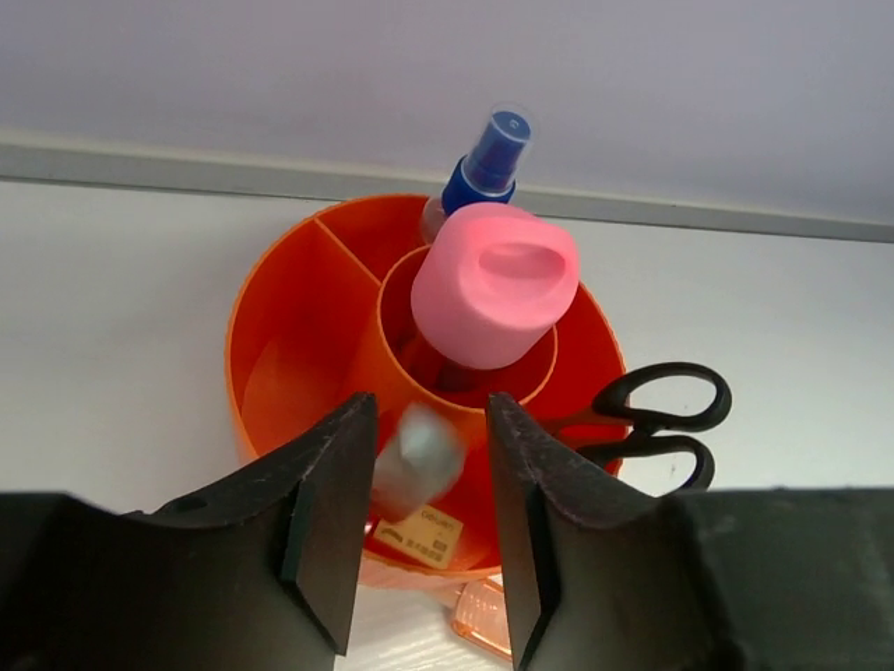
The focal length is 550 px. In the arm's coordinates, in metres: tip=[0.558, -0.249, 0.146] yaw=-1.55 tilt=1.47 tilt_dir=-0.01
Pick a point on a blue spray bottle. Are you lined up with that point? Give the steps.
Blue spray bottle: pixel (485, 161)
Where the gripper would land if lowered straight down: (418, 419)
Gap right in the image ≈ 0.010 m
Gap up in the image ≈ 0.073 m
Image right, in the arm's axes = (cos(yaw), sin(yaw)) = (cos(-1.55), sin(-1.55)) = (0.021, -1.000)
Image up, in the arm's axes = (-sin(yaw), cos(yaw)) = (1.000, 0.021)
Move = gap right × image right + gap up × image up = 0.010 × (0.021, -1.000) + 0.073 × (1.000, 0.021) = (0.073, -0.008) m
Target = tip + move = (0.558, -0.249) + (0.073, -0.008) = (0.631, -0.257) m
Length of the move = √(0.073² + (-0.008)²) = 0.073 m
Lined up (within 0.02 m)? 0.073 ≥ 0.02, so no
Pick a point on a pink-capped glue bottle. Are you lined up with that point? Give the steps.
Pink-capped glue bottle: pixel (493, 285)
Where the gripper would land if lowered straight down: (418, 419)
Gap right in the image ≈ 0.007 m
Gap up in the image ≈ 0.019 m
Image right, in the arm's axes = (cos(yaw), sin(yaw)) = (cos(-1.55), sin(-1.55)) = (0.021, -1.000)
Image up, in the arm's axes = (-sin(yaw), cos(yaw)) = (1.000, 0.021)
Move = gap right × image right + gap up × image up = 0.007 × (0.021, -1.000) + 0.019 × (1.000, 0.021) = (0.019, -0.007) m
Target = tip + move = (0.558, -0.249) + (0.019, -0.007) = (0.577, -0.256) m
Length of the move = √(0.019² + (-0.007)²) = 0.02025 m
Lined up (within 0.02 m)? 0.02025 ≥ 0.02, so no
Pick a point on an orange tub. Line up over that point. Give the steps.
Orange tub: pixel (281, 336)
Where the gripper would land if lowered straight down: (418, 419)
Gap right in the image ≈ -0.044 m
Gap up in the image ≈ 0.058 m
Image right, in the arm's axes = (cos(yaw), sin(yaw)) = (cos(-1.55), sin(-1.55)) = (0.021, -1.000)
Image up, in the arm's axes = (-sin(yaw), cos(yaw)) = (1.000, 0.021)
Move = gap right × image right + gap up × image up = -0.044 × (0.021, -1.000) + 0.058 × (1.000, 0.021) = (0.057, 0.045) m
Target = tip + move = (0.558, -0.249) + (0.057, 0.045) = (0.615, -0.204) m
Length of the move = √(0.057² + 0.045²) = 0.073 m
Lined up already (within 0.02 m)? 0.073 ≥ 0.02, so no
